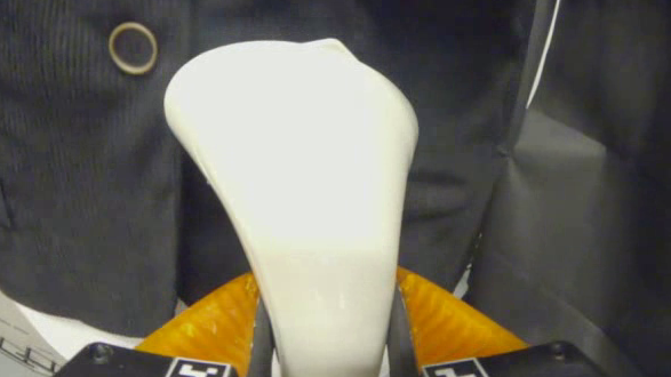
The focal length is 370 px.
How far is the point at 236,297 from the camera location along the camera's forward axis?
12.3cm

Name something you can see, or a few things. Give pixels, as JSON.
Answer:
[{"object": "thin white cord", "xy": [550, 38]}, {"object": "white garment steamer", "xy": [304, 163]}]

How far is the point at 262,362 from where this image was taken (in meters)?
0.089

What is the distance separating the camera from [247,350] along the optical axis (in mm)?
94

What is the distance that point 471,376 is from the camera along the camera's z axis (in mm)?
72

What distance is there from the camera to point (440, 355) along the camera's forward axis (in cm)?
9.0

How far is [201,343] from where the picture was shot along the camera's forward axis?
94mm

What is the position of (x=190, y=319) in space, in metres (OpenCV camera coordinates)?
(-0.046, 0.051, 0.106)

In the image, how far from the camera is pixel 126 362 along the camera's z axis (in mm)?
70

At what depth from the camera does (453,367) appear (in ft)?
0.254

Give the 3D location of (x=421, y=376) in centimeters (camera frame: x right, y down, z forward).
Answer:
(2.0, 5.5, 7.8)
